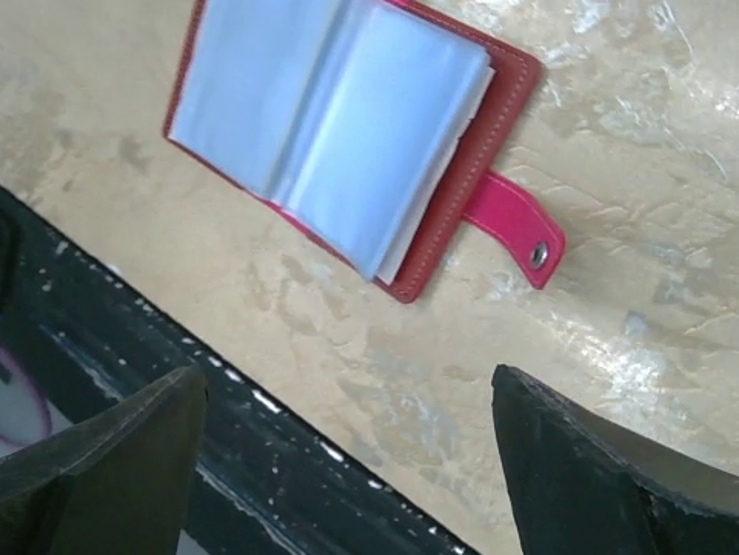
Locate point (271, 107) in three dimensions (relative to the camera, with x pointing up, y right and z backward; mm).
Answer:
(72, -42, -261)

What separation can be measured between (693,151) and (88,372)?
337mm

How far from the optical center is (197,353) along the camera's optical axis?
1.051 ft

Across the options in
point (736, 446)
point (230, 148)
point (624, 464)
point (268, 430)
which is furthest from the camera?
point (268, 430)

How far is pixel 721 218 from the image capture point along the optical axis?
198 mm

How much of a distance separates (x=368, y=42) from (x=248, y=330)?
14.8cm

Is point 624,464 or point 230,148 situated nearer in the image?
point 624,464

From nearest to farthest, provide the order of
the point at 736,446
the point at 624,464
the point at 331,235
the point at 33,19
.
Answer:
the point at 624,464 → the point at 736,446 → the point at 331,235 → the point at 33,19

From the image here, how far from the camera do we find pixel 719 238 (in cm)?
20.0

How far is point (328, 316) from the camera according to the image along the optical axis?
0.279 metres

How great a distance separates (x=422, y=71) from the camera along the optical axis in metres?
0.222

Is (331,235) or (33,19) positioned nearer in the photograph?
(331,235)

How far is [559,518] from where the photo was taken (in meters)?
0.101

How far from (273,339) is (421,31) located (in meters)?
0.155

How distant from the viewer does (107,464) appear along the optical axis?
0.089 meters

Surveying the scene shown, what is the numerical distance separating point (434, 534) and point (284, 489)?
8.3cm

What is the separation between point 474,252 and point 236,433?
0.164 meters

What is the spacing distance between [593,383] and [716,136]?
0.093 meters

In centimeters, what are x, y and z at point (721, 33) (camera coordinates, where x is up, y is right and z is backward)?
(7.5, 10.8, -19.1)

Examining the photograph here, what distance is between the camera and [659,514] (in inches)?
2.73

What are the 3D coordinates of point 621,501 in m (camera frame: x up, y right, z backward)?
(-0.030, 0.033, -0.079)

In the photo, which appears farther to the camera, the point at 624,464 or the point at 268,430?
the point at 268,430

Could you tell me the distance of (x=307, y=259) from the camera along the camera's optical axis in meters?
0.279
